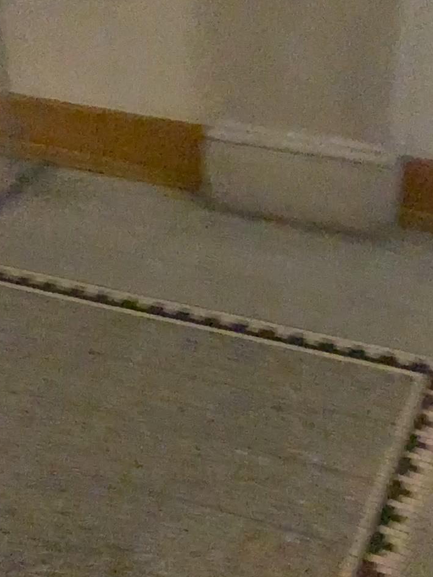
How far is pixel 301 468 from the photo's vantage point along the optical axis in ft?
6.88

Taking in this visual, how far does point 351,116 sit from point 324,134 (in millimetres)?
106

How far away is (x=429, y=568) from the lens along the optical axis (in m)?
1.84

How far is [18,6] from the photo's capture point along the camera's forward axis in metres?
3.32

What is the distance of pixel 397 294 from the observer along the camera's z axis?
107 inches

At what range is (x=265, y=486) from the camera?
2.05 m

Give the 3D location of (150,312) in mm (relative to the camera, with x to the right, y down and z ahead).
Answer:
(-177, 66, 2655)

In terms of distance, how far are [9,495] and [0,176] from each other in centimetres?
166

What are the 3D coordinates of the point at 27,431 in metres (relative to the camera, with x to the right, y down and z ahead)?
(-0.42, 0.32, 2.22)

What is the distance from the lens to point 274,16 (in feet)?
9.33

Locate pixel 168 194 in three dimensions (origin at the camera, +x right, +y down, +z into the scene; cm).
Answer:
(-16, -32, 331)

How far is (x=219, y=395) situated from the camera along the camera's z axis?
232 centimetres

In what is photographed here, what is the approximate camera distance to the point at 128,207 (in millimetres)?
3223

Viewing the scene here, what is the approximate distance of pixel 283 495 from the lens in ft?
6.63
